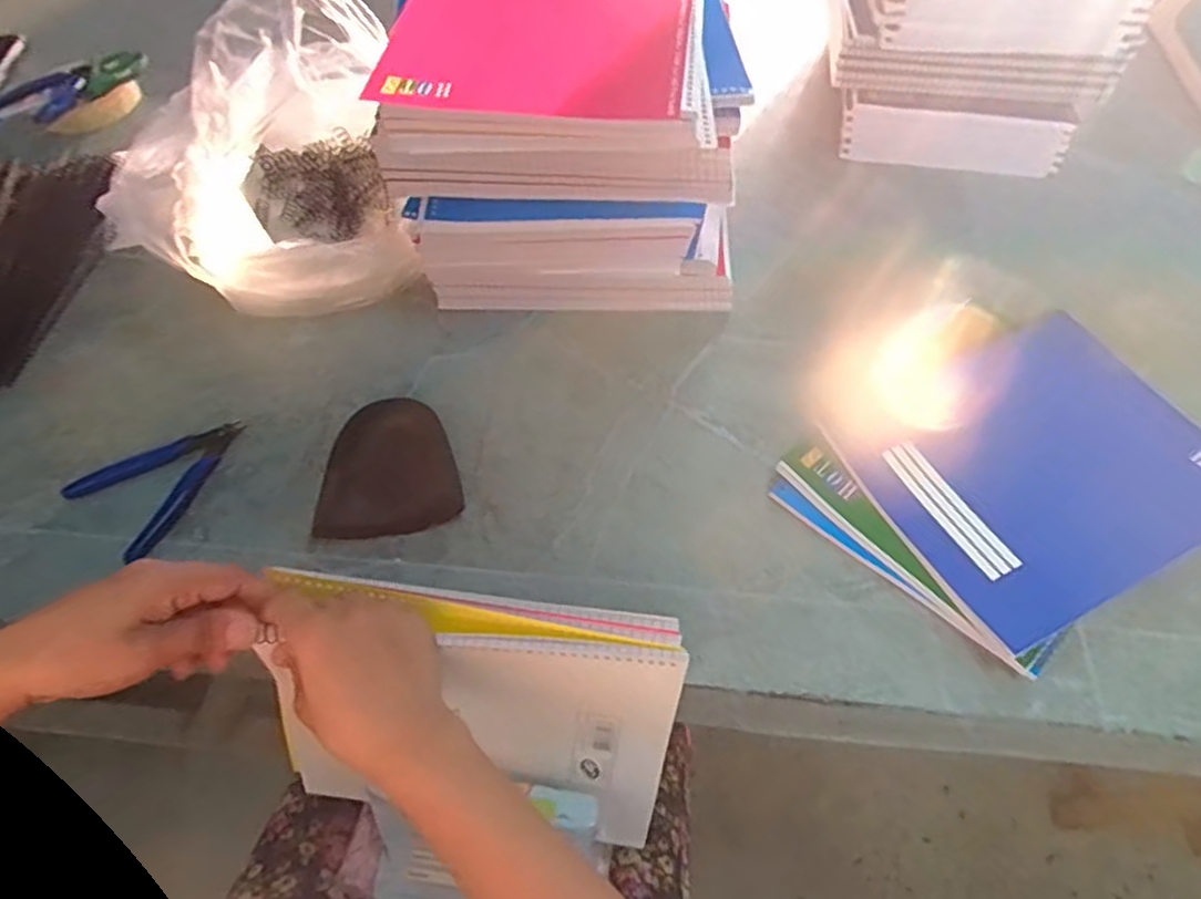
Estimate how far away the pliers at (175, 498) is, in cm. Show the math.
Edges: (70, 498), (239, 422)
Physical size across the view ~ 13.6 cm
Size in pixels = sqrt((239 - 70)**2 + (498 - 422)**2) = 185 px
Focal length ~ 730 px
Distance from the camera = focal length * physical size / size in pixels = 730 * 13.6 / 185 = 53.7 cm
